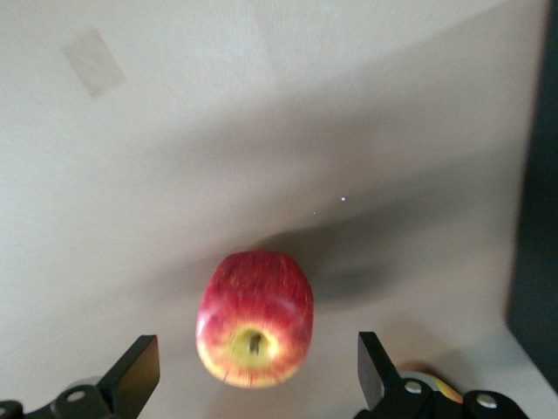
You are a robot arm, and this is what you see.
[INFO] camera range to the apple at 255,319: 169 millimeters.
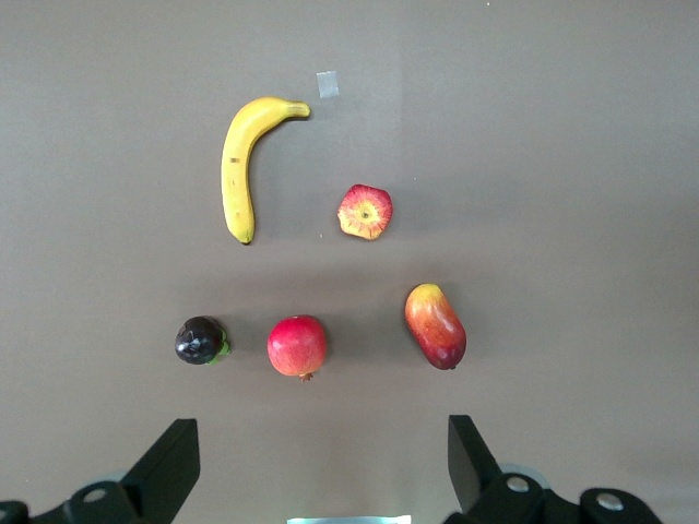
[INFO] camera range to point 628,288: 585 millimeters.
